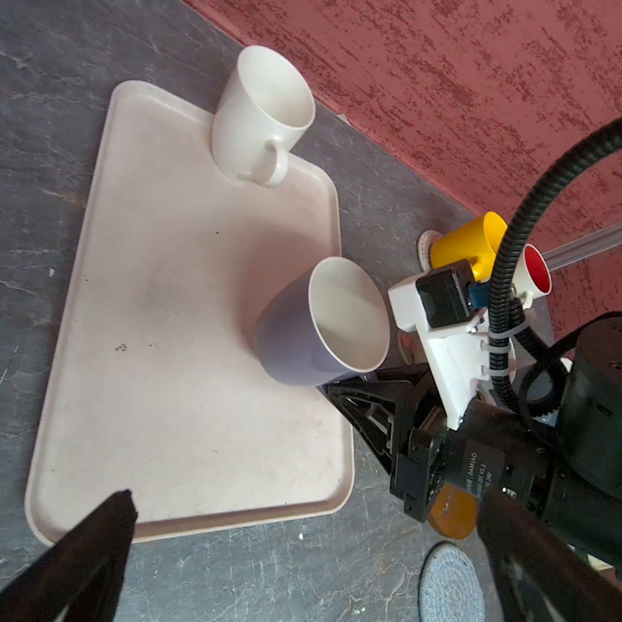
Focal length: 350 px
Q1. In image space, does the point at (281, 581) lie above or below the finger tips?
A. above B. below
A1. B

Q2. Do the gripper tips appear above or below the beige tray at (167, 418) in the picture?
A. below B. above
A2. A

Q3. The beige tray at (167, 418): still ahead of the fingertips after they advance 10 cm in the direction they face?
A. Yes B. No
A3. A

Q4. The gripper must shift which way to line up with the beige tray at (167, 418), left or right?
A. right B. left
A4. B

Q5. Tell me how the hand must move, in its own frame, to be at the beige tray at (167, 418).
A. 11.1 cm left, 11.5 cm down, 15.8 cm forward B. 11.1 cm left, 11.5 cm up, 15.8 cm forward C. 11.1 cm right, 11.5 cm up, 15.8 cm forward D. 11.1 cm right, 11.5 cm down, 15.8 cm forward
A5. A

